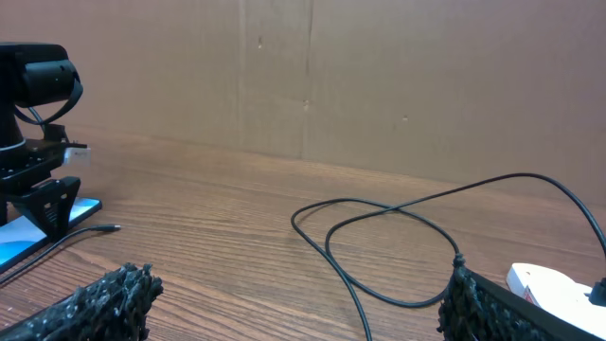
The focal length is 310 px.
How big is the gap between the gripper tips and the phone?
431 mm
